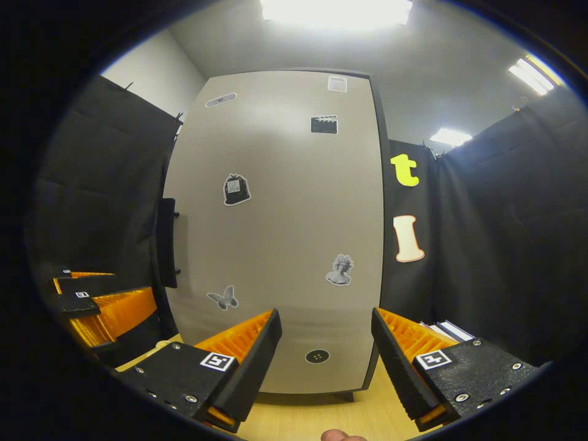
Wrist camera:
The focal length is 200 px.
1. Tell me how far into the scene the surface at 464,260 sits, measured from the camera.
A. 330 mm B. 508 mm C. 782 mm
B
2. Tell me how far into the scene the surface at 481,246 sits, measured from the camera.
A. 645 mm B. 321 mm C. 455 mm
C
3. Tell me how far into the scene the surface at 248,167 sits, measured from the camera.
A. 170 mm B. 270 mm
B
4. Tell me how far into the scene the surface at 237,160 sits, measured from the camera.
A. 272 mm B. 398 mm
A
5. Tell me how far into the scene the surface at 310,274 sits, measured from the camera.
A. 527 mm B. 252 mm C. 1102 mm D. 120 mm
B
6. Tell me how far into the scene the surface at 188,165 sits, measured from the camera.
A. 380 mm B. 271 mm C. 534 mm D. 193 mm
B
